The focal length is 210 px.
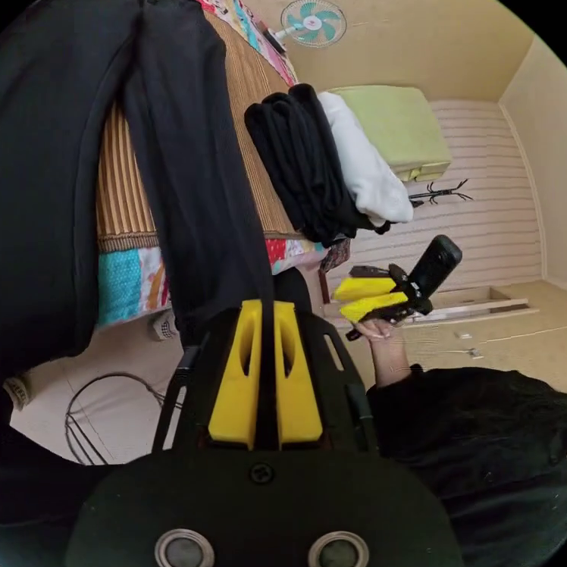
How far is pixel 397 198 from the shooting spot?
57.6 centimetres

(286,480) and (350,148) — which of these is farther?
(350,148)

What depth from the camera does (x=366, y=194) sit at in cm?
50.8

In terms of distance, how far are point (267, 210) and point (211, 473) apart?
0.486 metres

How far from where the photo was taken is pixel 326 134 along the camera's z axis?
45.0cm

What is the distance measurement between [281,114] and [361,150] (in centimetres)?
22.0

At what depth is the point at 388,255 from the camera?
235.5cm

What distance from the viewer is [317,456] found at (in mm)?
47

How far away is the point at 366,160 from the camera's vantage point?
1.622ft

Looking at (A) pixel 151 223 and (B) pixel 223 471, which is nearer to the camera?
(B) pixel 223 471

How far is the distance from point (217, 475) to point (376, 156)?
2.318 feet

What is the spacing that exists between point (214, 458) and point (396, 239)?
105.76 inches

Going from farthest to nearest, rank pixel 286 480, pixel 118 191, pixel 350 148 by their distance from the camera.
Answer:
pixel 350 148 → pixel 118 191 → pixel 286 480

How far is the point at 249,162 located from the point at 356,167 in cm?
26.3

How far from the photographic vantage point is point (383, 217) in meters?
0.568

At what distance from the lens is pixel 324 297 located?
8.677 ft

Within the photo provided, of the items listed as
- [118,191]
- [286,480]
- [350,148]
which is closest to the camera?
[286,480]

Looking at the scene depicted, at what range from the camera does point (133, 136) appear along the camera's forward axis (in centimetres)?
18.1

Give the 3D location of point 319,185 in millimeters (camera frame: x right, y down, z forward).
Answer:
(89, -240, 497)

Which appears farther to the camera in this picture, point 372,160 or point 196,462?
point 372,160

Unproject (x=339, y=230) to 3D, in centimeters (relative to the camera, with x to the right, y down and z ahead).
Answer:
(16.0, -15.3, 60.3)

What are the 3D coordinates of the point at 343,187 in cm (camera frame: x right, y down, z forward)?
(14.9, -24.1, 50.4)

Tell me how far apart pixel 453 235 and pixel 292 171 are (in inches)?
97.71
